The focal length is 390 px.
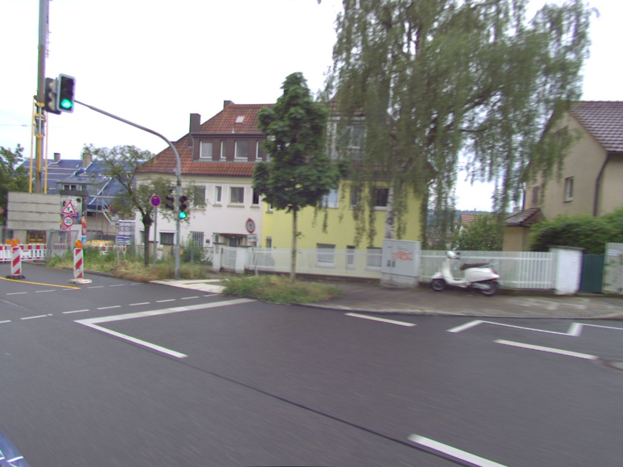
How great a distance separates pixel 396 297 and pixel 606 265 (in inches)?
225

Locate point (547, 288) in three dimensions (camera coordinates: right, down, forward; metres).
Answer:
(6.22, 1.42, 10.62)

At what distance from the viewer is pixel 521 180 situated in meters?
12.6

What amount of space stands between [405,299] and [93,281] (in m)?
11.7

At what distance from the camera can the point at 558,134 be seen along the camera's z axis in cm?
1335

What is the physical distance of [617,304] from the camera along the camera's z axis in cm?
984

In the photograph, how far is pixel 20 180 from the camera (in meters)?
28.4

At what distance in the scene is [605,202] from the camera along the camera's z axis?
1524cm

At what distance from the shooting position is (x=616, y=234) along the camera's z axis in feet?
36.1

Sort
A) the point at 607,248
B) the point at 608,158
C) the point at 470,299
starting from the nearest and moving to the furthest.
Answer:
the point at 470,299 < the point at 607,248 < the point at 608,158

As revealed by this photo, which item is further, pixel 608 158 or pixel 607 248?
pixel 608 158

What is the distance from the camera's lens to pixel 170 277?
46.2 feet

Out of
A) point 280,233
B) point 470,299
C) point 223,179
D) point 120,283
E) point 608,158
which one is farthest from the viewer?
point 223,179

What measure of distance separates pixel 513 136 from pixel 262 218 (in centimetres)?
1612

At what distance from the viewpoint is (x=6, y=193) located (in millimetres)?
28897

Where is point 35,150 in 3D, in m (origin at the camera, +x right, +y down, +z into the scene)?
(-19.87, -5.82, 26.95)

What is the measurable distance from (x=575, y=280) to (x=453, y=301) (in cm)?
346

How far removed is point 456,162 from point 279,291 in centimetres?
554

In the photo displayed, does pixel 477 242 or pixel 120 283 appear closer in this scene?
pixel 120 283

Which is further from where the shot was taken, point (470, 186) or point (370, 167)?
point (470, 186)

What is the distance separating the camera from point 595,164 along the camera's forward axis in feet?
52.7

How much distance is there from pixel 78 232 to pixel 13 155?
13047mm

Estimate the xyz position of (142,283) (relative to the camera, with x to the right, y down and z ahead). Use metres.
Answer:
(-6.02, 1.73, 13.51)
